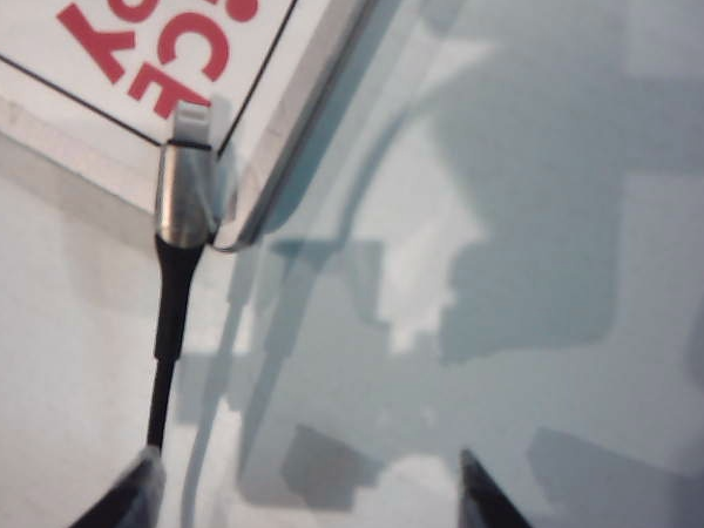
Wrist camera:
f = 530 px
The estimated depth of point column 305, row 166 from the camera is 13 cm.
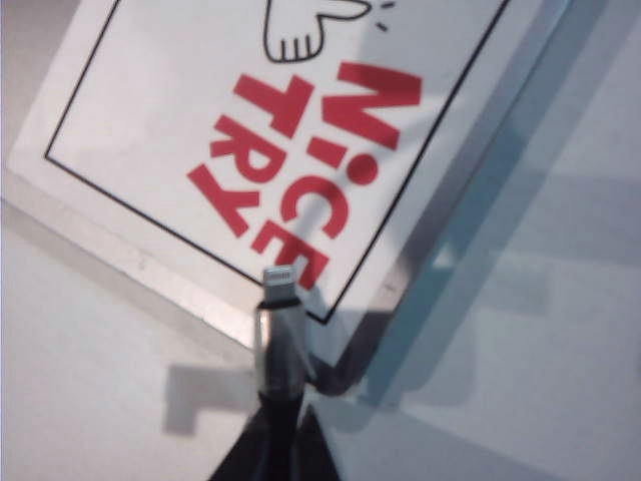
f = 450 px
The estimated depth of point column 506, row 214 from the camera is 11 cm.
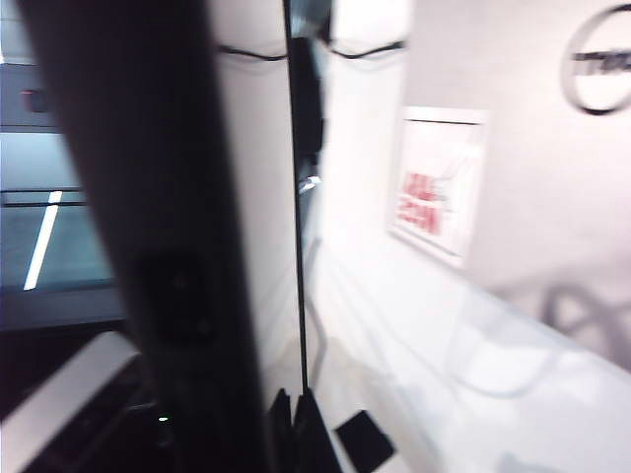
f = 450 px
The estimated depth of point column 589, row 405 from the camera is 21 cm.
